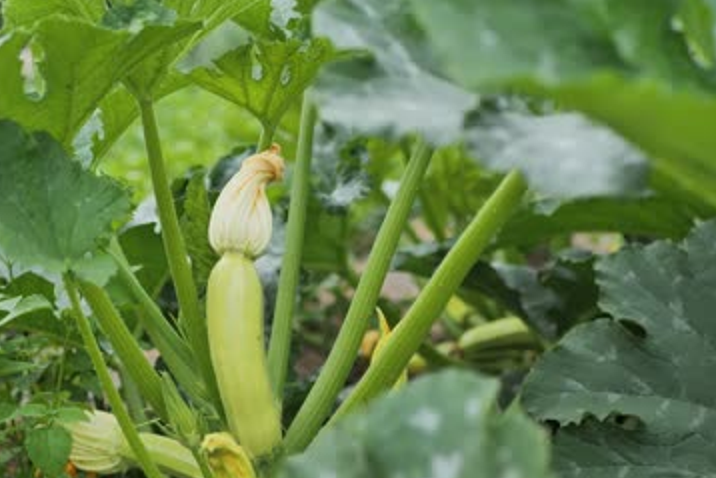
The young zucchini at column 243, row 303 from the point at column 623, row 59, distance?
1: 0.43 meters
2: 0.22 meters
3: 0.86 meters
1
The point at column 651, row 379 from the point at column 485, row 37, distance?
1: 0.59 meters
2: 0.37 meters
1
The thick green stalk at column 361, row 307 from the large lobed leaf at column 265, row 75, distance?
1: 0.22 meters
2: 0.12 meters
1
